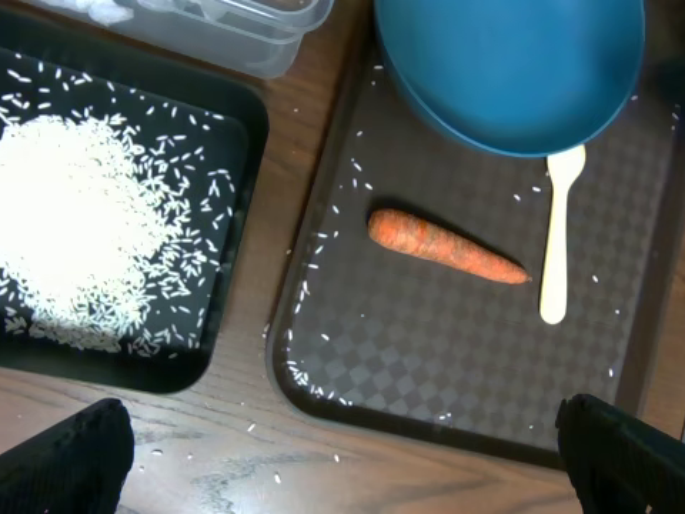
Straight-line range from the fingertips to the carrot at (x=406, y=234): 225 mm.
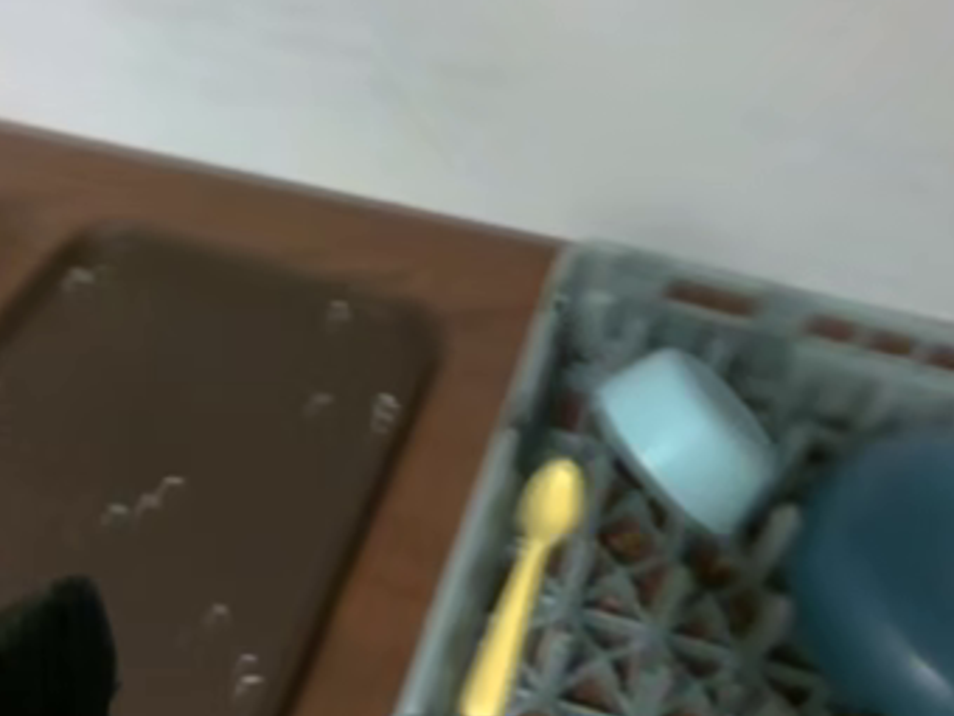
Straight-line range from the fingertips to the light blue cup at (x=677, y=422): 412 mm.
